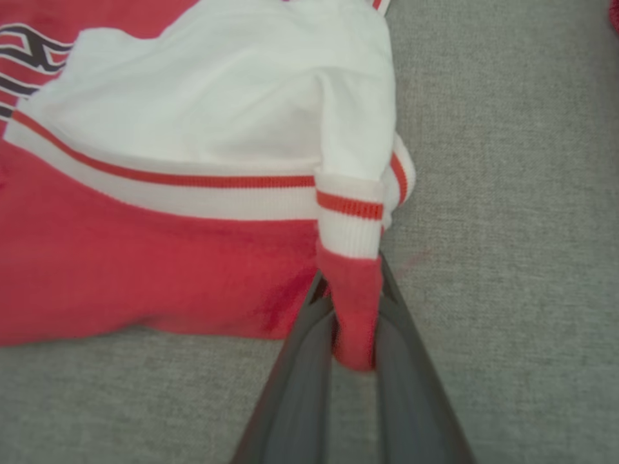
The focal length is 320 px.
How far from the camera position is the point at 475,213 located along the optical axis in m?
0.104

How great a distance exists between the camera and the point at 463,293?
0.096 m

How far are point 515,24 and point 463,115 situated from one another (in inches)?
2.50

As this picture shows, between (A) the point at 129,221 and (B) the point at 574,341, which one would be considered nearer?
(B) the point at 574,341

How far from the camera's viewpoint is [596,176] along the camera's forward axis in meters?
0.103

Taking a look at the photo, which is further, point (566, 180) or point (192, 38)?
point (192, 38)

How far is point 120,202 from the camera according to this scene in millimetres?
112

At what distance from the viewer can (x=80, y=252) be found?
10.7cm

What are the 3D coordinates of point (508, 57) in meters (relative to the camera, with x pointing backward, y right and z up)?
(-0.127, 0.086, 0.076)

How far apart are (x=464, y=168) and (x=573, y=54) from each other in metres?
0.082

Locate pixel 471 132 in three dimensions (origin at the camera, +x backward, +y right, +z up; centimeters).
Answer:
(-11.6, 6.2, 3.8)

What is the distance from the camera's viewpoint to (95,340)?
0.109 metres

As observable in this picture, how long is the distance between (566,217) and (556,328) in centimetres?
3.9

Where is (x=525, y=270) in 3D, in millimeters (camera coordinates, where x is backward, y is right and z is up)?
(-95, 70, -13)

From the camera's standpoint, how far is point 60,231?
111 mm

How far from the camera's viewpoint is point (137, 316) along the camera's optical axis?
10.0 cm

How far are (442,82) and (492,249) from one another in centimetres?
7.3

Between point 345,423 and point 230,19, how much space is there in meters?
0.157

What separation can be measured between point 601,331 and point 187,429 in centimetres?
12.9

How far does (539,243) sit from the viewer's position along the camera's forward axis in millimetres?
98
